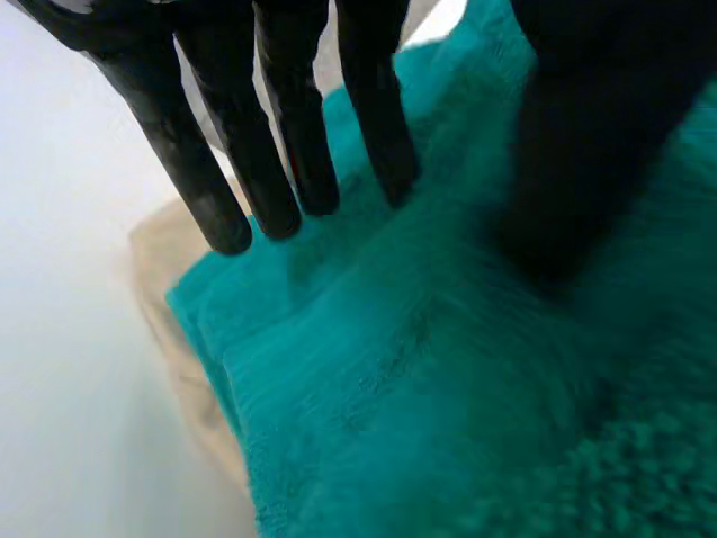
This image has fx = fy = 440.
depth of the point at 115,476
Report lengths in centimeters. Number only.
23

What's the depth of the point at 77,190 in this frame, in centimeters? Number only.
33

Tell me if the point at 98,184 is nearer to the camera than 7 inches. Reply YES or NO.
NO

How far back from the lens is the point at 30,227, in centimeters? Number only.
29

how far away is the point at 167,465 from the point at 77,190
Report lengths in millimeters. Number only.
216

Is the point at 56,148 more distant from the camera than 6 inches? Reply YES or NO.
YES

